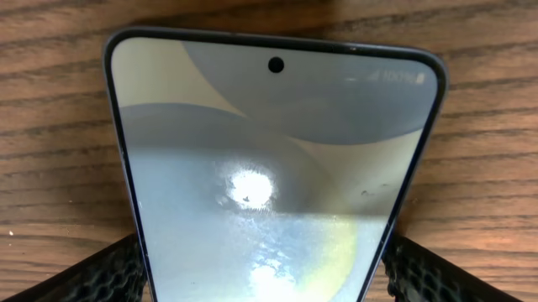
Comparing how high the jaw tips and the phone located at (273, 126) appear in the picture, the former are lower.
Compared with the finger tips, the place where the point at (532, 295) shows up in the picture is lower.
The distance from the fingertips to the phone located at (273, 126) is 5 centimeters.
